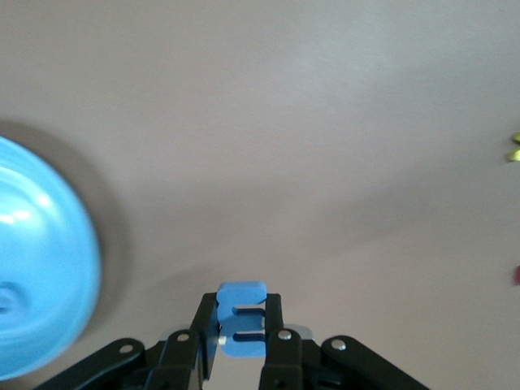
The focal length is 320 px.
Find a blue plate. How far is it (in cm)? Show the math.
Location: (49, 251)
Edges: (50, 167), (50, 361)
Size in the image = 361 - 167 = 194 px
Actual size ≈ 14.9 cm
Depth = focal length * actual size / size in the image = 320 * 14.9 / 194 = 24.6 cm
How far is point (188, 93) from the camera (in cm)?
23.7
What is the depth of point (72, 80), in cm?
23.3
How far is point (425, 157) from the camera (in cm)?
25.2
